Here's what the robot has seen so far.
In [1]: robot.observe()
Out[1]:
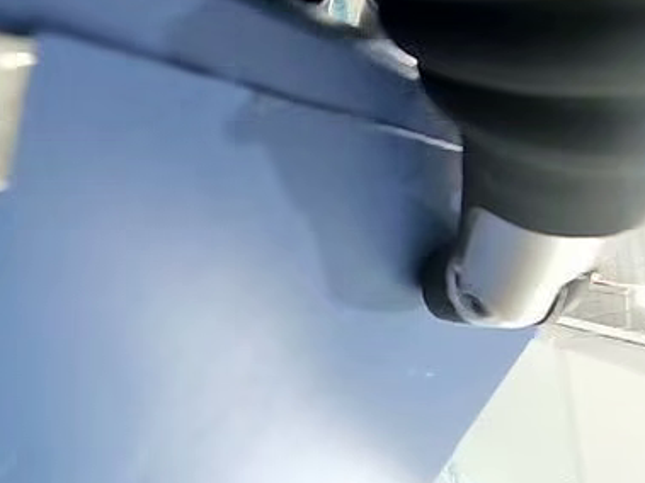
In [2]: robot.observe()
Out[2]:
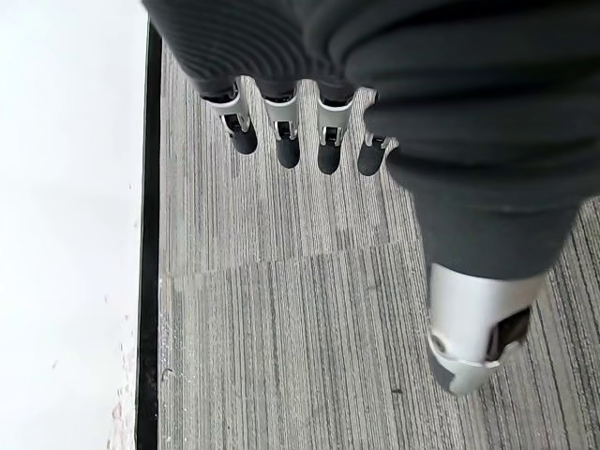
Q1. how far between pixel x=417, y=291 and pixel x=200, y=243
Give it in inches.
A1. Measured point to point, pixel x=417, y=291 and pixel x=200, y=243 are 19.8 in apart.

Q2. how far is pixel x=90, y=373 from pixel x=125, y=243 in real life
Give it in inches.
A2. The actual distance between pixel x=125, y=243 and pixel x=90, y=373 is close to 10.5 in.

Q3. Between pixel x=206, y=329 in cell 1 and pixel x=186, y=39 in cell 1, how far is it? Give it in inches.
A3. The distance separating pixel x=186, y=39 in cell 1 and pixel x=206, y=329 in cell 1 is roughly 1.9 in.

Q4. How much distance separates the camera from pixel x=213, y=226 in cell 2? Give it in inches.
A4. Relative to the camera, pixel x=213, y=226 in cell 2 sits at a depth of 27.4 in.

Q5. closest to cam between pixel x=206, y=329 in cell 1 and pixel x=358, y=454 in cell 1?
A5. Of pixel x=206, y=329 in cell 1 and pixel x=358, y=454 in cell 1, the shallower in depth is pixel x=206, y=329 in cell 1.

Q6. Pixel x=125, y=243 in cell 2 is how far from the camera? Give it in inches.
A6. In camera coordinates, pixel x=125, y=243 in cell 2 has a depth of 25.6 in.

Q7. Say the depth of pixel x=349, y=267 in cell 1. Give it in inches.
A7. The picture puts pixel x=349, y=267 in cell 1 at a depth of 4.3 in.

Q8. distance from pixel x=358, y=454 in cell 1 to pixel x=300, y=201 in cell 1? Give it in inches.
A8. A straight line from pixel x=358, y=454 in cell 1 to pixel x=300, y=201 in cell 1 would be 3.3 in long.

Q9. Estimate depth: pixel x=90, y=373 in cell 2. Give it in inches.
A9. In camera coordinates, pixel x=90, y=373 in cell 2 has a depth of 21.5 in.

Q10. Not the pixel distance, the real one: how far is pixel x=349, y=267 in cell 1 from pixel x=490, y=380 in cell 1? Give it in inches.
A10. Pixel x=490, y=380 in cell 1 lies at a distance from pixel x=349, y=267 in cell 1 of about 3.2 in.

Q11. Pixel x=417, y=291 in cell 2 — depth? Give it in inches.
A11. The camera's distance to pixel x=417, y=291 in cell 2 comes out to 19.2 in.

